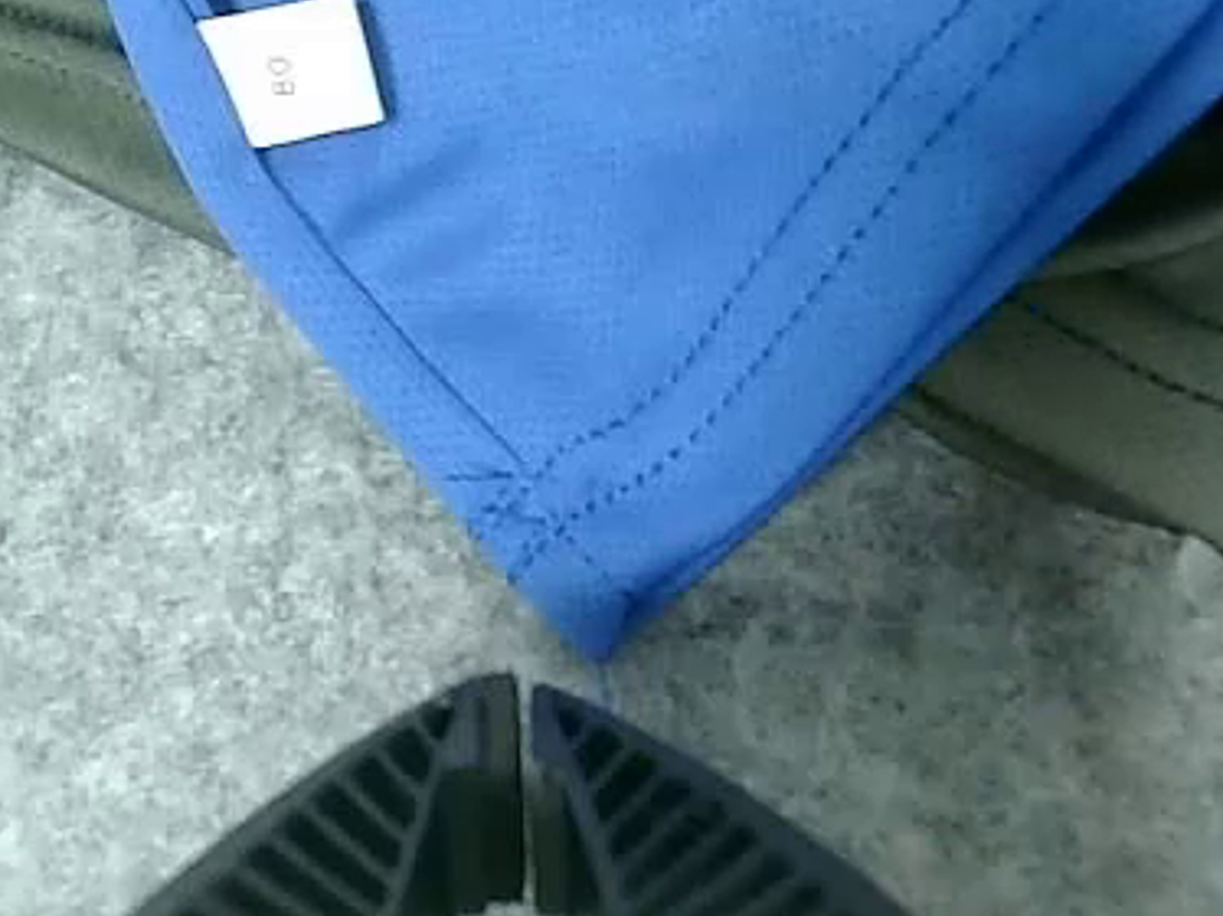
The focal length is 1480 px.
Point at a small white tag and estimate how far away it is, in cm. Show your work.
Location: (292, 70)
Endpoints: (227, 86), (370, 54)
Size in pixels = √((370 − 227)² + (86 − 54)²) = 147 px
Physical size ≈ 1.5 cm
Distance = focal length × physical size / size in pixels = 1480 × 1.5 / 147 = 15.1 cm
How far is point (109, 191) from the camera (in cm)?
18.1
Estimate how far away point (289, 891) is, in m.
0.103
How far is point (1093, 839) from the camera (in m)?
0.158
